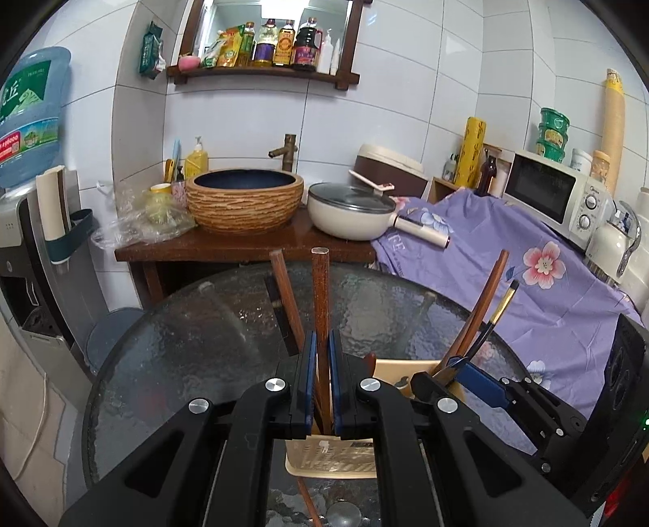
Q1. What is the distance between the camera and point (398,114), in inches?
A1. The camera is 36.3 in from point (398,114).

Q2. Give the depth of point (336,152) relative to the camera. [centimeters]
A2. Estimated at 97.9 cm.

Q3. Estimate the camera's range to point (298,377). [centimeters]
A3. 8.5 cm.

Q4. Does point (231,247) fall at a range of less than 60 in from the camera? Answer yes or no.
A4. Yes.

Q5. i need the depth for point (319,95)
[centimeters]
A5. I'd say 82.6 cm.

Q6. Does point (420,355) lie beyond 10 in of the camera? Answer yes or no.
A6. Yes.

